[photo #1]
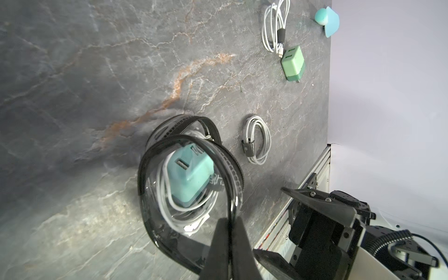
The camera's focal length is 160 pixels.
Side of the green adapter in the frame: right.
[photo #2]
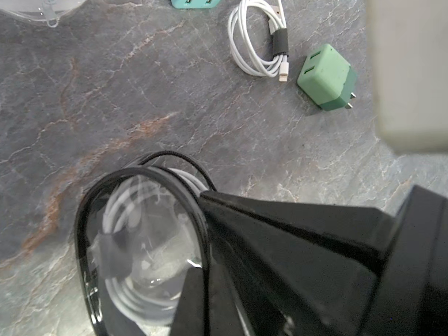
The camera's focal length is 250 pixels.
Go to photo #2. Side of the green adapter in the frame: right.
